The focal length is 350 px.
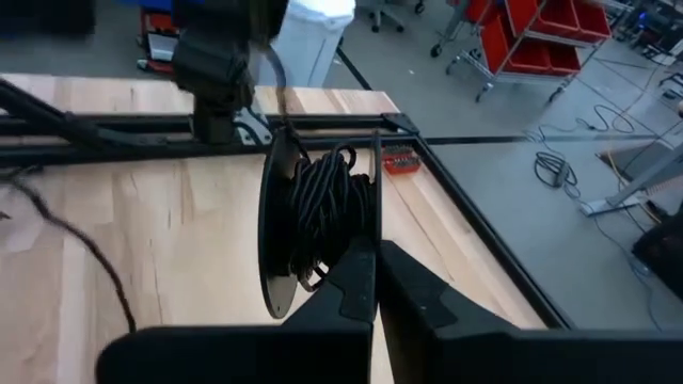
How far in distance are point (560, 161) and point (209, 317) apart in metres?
2.911

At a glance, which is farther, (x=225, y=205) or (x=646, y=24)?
(x=646, y=24)

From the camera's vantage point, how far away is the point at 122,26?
1.953m

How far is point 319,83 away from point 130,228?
1.619 m

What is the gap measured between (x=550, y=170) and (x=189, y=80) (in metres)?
2.685

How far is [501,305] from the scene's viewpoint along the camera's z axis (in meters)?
0.474

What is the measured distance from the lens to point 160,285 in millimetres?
351

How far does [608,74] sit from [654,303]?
14.430 ft

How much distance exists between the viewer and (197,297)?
35.6cm

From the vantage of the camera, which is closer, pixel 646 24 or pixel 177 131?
pixel 177 131

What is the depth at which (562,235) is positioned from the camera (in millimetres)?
2018

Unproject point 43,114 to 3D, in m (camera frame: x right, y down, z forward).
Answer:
(-0.318, -0.084, 0.362)

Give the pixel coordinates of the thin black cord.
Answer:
(324, 208)

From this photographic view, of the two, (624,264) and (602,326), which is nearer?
(602,326)

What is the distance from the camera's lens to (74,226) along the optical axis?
0.363 meters

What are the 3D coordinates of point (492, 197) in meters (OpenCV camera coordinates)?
(0.885, 0.025, 2.044)

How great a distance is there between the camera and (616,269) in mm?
1960

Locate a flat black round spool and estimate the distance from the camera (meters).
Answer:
[280,230], 0.121 meters

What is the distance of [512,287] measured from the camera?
1.654 ft
